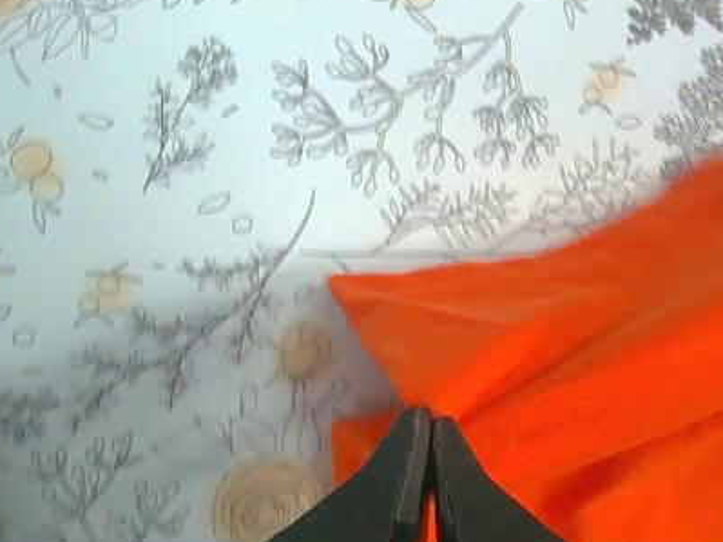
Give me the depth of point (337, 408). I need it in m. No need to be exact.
0.24 m

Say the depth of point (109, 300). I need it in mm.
243 mm

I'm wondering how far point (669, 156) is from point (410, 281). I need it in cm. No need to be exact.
11 cm

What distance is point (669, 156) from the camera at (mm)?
257 mm

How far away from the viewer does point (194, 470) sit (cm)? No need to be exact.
24 cm

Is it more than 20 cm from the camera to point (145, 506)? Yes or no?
yes

